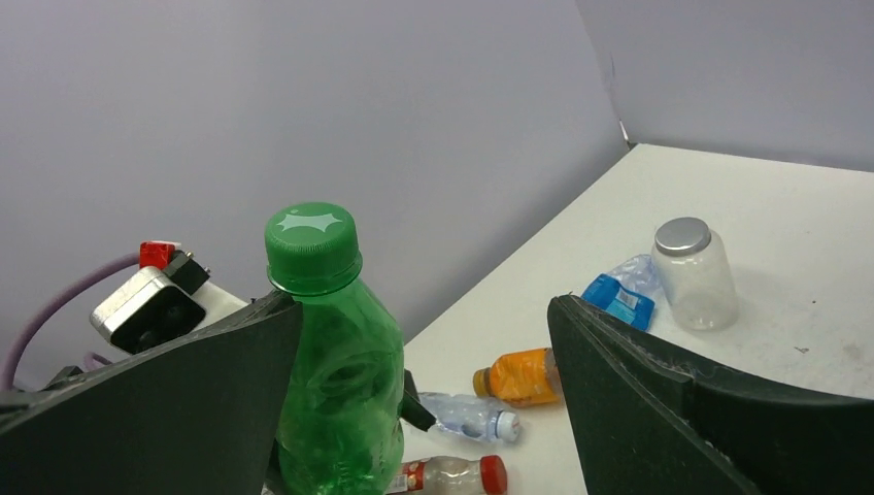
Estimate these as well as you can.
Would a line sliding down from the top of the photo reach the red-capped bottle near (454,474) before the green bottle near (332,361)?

no

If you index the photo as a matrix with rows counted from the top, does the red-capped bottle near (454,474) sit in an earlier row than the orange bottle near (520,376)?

no

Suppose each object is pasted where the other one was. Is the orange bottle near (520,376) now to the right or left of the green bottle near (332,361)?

left

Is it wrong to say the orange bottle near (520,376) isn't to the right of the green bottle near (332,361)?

yes

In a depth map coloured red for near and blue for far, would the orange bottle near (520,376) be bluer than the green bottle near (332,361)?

yes

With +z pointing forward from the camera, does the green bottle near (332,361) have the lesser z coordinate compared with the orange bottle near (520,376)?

yes

